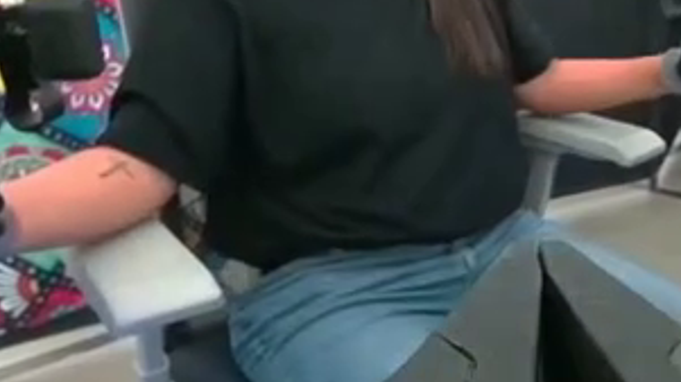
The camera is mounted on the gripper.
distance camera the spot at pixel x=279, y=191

75.0 centimeters

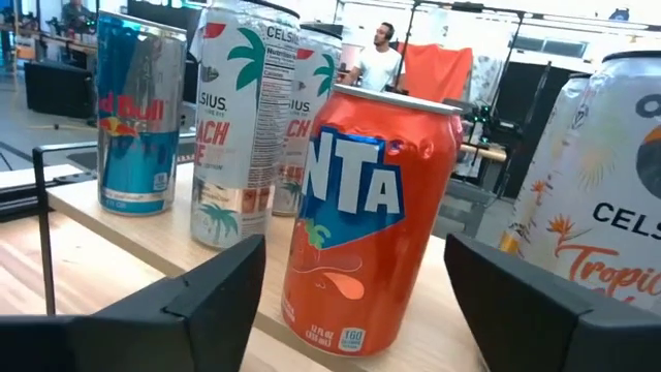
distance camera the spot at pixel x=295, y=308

16.0 centimeters

